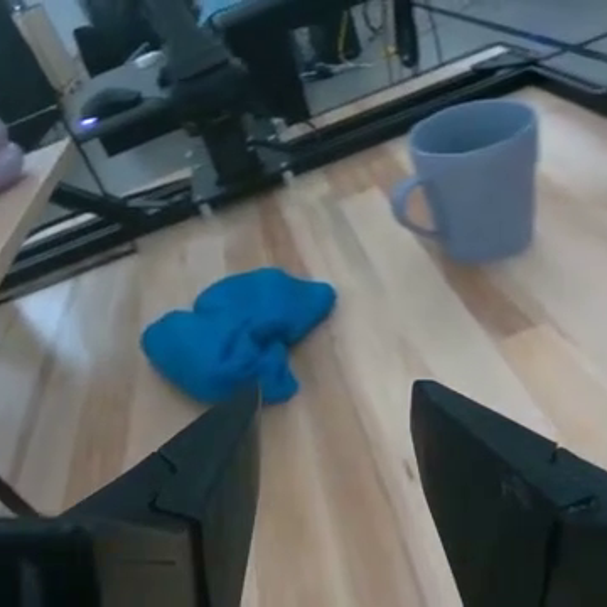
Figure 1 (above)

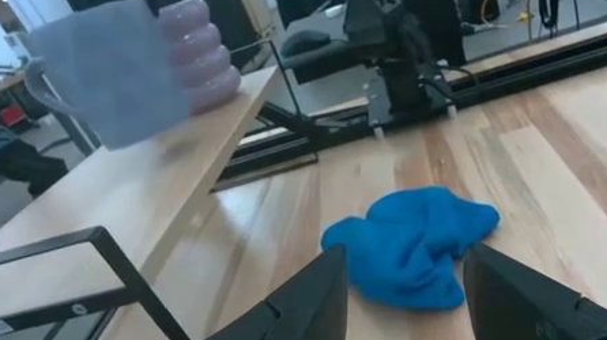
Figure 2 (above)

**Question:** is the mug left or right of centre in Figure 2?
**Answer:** left

